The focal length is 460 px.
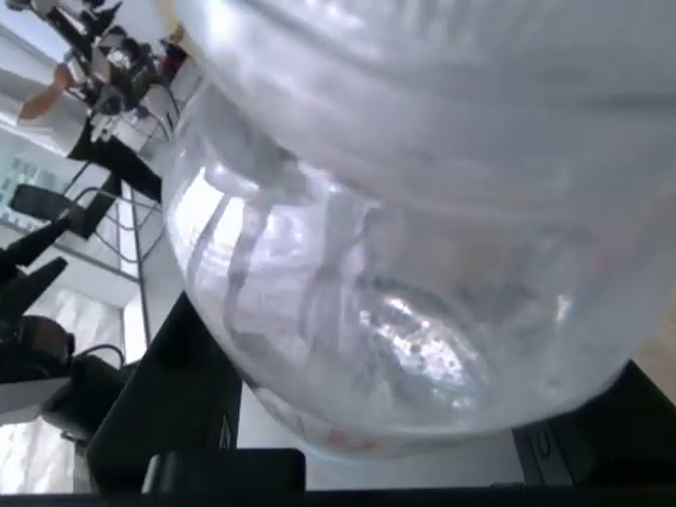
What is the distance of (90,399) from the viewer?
49.6 cm

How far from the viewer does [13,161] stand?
127.41 inches

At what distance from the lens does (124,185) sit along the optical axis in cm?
316.3

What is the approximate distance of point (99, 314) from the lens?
3.09 metres

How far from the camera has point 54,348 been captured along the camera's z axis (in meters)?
0.48

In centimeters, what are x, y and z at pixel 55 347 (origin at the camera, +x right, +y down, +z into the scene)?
(-30.6, 10.1, 48.3)

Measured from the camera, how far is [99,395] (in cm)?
50.3

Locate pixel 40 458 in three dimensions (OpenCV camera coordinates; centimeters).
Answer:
(-194.9, 134.3, 290.9)

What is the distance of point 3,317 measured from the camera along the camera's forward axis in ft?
1.27

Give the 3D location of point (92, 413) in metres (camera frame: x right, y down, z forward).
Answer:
(-0.273, 0.178, 0.498)

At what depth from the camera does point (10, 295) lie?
39.8 centimetres

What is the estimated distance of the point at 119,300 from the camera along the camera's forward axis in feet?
10.56
